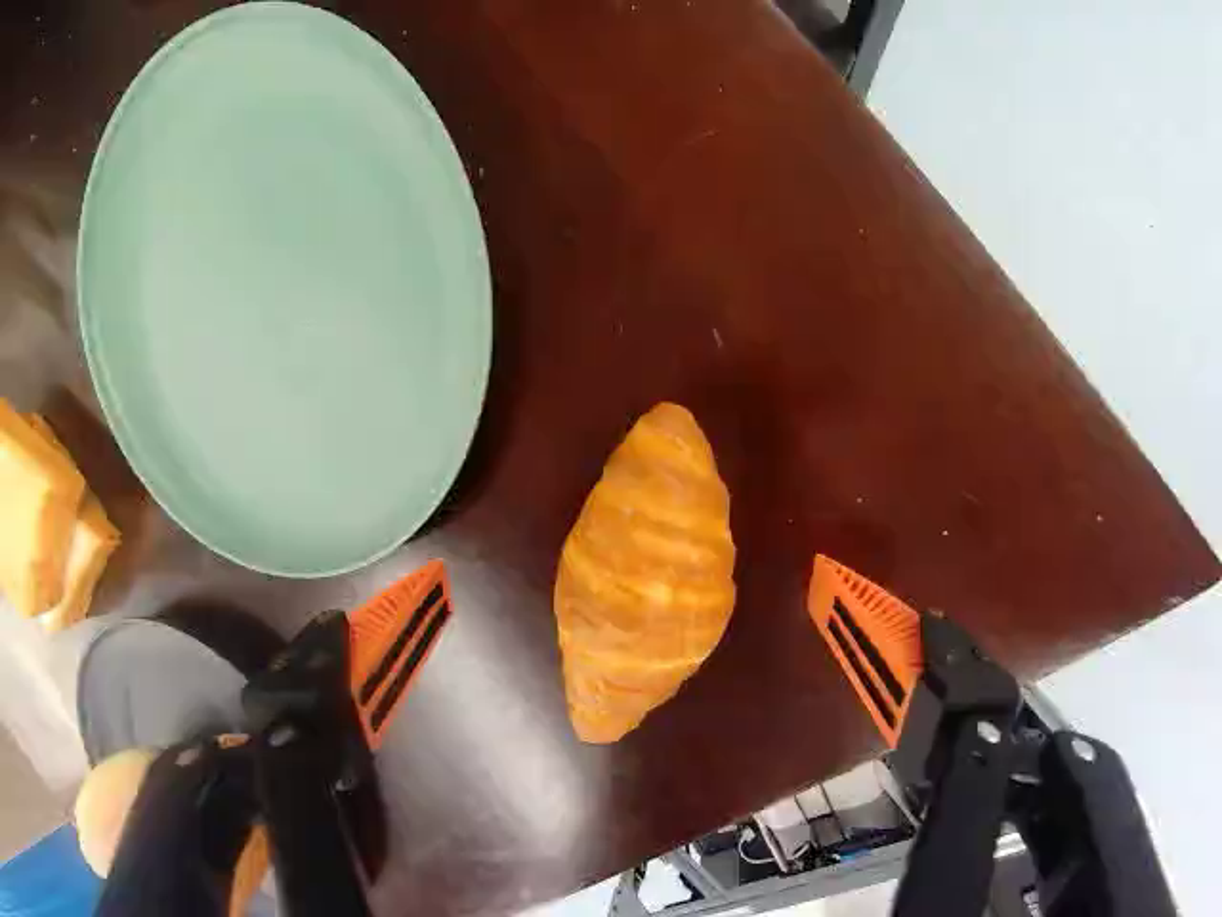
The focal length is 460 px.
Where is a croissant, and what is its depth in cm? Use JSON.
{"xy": [650, 566], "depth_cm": 15.4}
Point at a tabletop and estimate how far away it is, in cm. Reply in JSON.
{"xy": [860, 342], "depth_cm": 16.3}
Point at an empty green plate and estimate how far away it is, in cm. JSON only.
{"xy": [285, 287], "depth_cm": 21.4}
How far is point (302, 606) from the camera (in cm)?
25.8
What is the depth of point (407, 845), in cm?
27.1
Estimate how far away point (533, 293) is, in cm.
19.1
